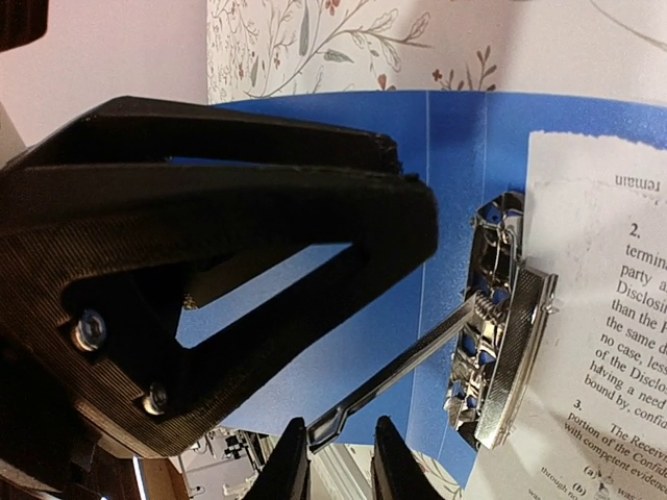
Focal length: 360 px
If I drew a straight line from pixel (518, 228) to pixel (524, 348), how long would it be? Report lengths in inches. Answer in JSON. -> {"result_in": 1.3}
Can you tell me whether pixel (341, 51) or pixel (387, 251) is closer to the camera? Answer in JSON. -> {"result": "pixel (387, 251)"}
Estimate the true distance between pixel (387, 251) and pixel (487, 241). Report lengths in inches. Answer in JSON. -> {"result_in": 1.7}
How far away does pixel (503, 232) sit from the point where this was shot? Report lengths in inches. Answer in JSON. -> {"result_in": 3.4}
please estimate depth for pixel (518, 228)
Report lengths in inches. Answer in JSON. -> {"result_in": 3.3}
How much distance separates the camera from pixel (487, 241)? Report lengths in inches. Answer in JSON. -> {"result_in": 3.6}
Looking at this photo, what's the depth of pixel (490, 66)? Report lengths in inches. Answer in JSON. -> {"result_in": 3.3}
